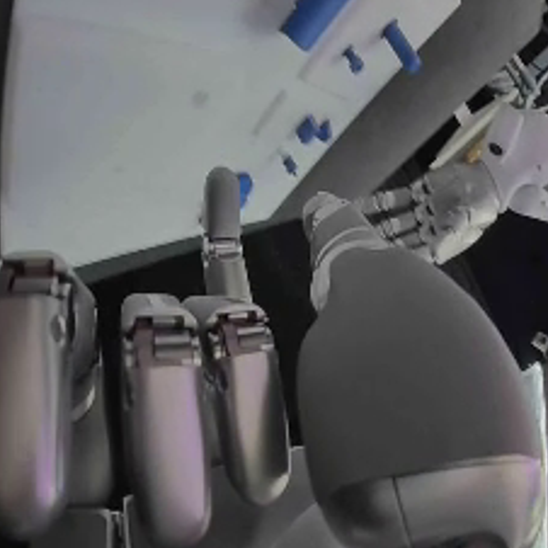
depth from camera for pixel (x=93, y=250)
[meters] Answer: About 0.301 meters from the camera.
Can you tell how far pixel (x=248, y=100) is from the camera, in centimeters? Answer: Approximately 26.4 centimeters.
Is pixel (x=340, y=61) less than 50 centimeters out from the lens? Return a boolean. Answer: True
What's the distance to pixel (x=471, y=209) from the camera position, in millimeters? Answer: I'd say 326 millimeters.
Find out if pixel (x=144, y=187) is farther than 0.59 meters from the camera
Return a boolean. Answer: False
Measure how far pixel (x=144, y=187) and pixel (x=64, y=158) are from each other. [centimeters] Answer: Just about 9.1 centimeters.
